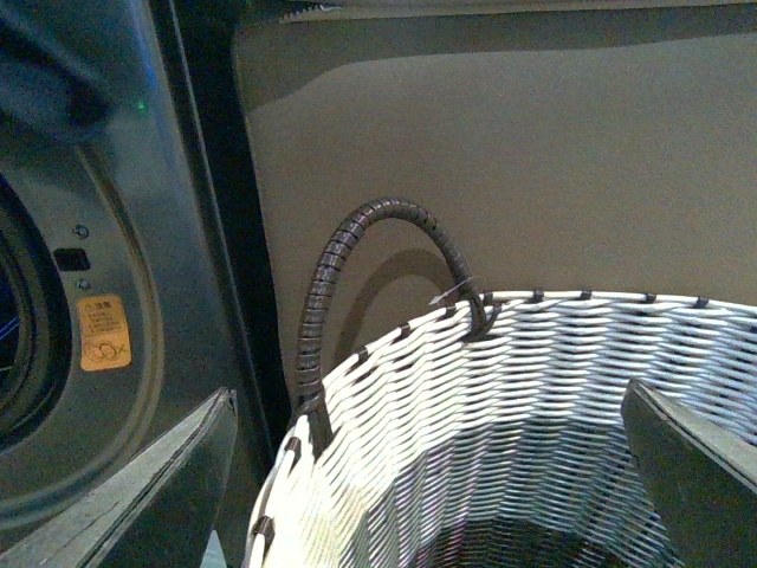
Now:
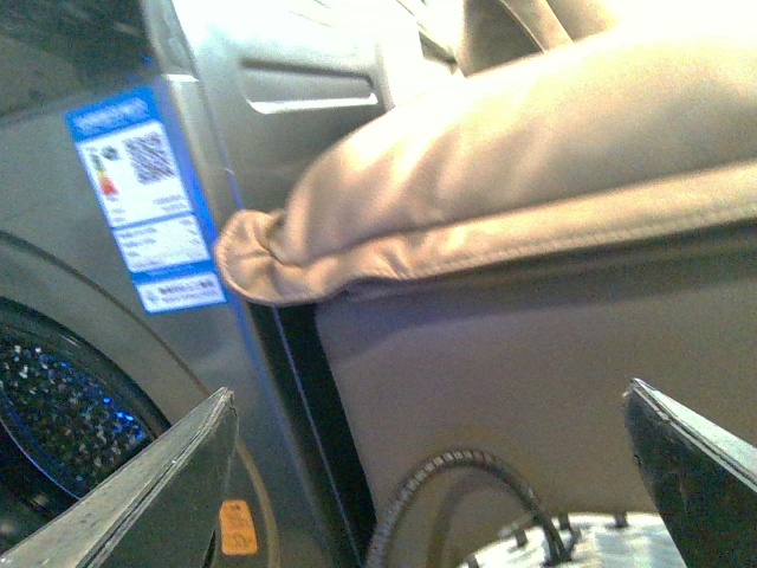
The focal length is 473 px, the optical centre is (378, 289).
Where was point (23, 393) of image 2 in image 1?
out of view
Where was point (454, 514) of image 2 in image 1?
[369, 307]
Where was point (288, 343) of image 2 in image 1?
[190, 77]
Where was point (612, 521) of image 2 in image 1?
[530, 294]
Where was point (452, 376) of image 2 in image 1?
[394, 130]
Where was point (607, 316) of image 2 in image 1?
[566, 61]
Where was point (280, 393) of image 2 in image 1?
[180, 137]
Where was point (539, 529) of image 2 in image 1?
[466, 300]
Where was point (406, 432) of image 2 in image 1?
[330, 204]
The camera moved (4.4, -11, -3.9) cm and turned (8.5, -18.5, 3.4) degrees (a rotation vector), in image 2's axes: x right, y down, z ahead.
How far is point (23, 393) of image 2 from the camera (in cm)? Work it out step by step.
Match in image 1: out of view, so can't triangulate
Estimated depth ≈ 58.1 cm
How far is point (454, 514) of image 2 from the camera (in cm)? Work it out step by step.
Match in image 1: (369, 307)
Lens distortion: small
With the camera's turn undone = (369, 307) rotated by (-8.5, 18.5, -3.4) degrees = (531, 377)
Parallax in y = 377 - 514 = -137 px
Pixels from centre = 377 - 289 = 88 px
Depth = (focal length × move down - pixels from centre × move ahead) / parallax = (473 × (-11) - 88 × (-3.9)) / (-137) = (-5203 - (-343.2)) / (-137) = -4859.8 / (-137) = 35.5 cm
